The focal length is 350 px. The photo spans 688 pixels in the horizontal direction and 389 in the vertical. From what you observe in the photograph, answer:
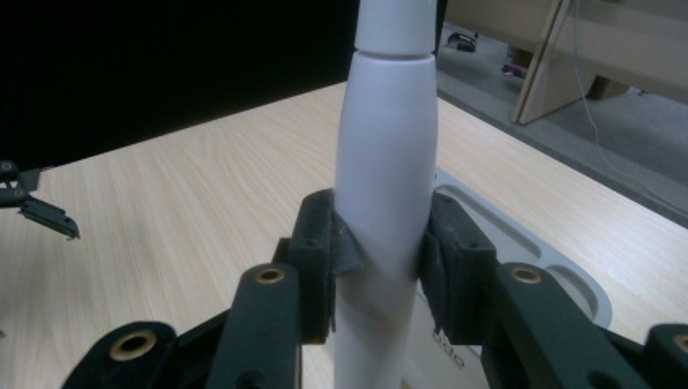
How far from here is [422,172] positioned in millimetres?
83

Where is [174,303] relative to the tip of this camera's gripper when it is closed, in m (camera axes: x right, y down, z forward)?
(-0.147, 0.083, 0.175)

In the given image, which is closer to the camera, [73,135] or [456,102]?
[73,135]

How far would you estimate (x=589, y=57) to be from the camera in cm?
128.3

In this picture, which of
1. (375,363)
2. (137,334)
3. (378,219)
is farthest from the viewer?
(375,363)

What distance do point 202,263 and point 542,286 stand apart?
30.3 centimetres

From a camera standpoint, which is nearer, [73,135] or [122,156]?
[122,156]

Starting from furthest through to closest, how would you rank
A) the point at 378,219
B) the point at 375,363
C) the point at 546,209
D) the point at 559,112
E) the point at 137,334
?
the point at 559,112
the point at 546,209
the point at 375,363
the point at 378,219
the point at 137,334

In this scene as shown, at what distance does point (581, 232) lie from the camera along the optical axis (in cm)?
34.1

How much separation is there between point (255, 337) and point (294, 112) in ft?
1.575

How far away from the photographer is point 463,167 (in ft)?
1.359

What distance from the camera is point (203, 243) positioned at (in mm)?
333

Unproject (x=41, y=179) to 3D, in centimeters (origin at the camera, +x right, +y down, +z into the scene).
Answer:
(-35.0, -1.8, 40.6)

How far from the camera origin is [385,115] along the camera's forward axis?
76mm

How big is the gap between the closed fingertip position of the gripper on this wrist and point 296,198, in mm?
271

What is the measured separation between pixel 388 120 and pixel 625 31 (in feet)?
5.033

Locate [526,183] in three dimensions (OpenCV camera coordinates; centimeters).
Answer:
(20.5, -1.2, 39.4)

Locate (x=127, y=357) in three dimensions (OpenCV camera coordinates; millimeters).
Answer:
(-34, 26, 55)

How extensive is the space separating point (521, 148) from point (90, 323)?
0.484 metres

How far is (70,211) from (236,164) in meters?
0.175

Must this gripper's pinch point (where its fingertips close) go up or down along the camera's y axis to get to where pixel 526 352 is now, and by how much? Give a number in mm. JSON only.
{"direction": "down", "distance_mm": 19}

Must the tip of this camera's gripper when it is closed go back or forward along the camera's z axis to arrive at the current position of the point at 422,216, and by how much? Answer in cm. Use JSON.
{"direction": "back", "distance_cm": 2.4}

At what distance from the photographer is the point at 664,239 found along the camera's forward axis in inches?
13.20

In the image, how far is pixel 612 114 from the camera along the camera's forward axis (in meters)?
1.653

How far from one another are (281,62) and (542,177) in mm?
460

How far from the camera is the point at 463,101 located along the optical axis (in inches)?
68.71

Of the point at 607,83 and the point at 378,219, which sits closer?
the point at 378,219
